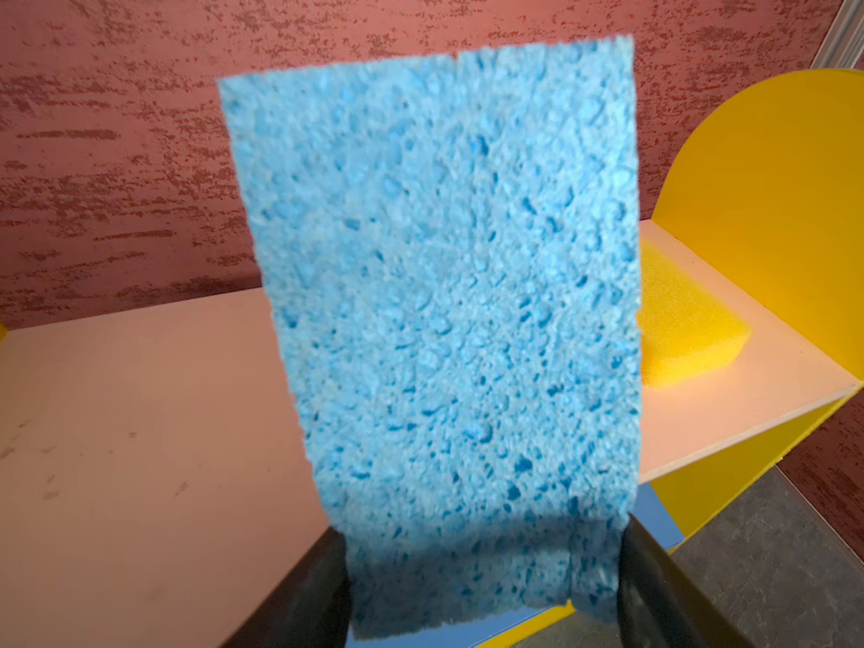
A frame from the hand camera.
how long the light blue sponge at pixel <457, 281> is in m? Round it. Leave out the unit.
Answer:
0.11
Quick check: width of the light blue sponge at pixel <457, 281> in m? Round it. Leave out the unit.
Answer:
0.07
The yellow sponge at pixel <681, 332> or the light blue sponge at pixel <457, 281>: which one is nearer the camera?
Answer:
light blue sponge
